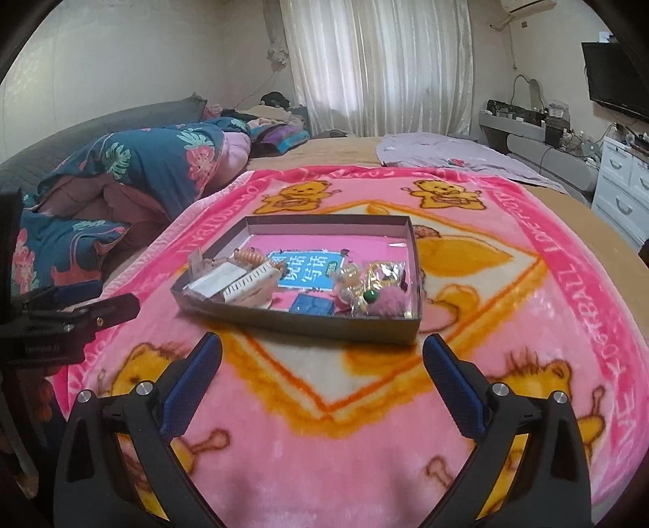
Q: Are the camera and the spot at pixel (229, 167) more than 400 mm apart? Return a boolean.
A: True
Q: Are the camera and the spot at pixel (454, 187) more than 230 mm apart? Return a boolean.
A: True
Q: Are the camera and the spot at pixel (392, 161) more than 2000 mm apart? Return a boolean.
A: False
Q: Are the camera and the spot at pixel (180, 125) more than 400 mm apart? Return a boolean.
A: True
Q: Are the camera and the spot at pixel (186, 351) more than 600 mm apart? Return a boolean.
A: False
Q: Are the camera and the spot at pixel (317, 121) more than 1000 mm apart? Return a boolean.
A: True
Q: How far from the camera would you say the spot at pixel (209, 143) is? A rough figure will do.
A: 637 mm.
